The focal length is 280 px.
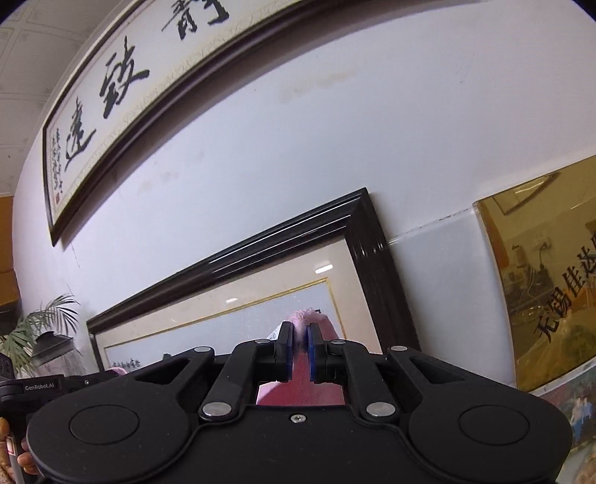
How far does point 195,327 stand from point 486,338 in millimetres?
489

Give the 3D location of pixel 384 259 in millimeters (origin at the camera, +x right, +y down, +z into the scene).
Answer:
(103, -2, 337)

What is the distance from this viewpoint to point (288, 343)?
10.6 centimetres

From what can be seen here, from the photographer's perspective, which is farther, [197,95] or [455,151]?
[197,95]

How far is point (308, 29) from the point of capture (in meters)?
0.338

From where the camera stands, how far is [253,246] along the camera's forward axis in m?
0.414

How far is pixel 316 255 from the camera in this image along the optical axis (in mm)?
379

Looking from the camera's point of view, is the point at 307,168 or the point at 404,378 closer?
the point at 404,378

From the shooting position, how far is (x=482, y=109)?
27.4 centimetres

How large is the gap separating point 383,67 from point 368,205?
210 mm

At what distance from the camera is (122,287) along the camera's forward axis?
579 mm

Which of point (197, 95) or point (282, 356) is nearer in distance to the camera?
point (282, 356)

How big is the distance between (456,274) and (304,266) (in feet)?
0.692

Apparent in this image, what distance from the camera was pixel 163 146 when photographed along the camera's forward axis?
479 mm

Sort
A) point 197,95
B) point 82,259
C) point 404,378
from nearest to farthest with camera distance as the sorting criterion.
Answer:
point 404,378, point 197,95, point 82,259

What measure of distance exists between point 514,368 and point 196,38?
744mm

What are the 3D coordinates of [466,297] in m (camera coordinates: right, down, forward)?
(0.226, 0.050, 0.332)

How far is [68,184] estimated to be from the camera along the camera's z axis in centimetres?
54.5

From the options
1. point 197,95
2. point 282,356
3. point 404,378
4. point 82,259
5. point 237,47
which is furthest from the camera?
point 82,259

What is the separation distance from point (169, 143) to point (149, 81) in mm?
148

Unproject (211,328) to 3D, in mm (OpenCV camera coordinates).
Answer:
(-160, 118, 465)

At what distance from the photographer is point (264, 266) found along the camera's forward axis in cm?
41.5

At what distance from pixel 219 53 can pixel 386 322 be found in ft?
1.625
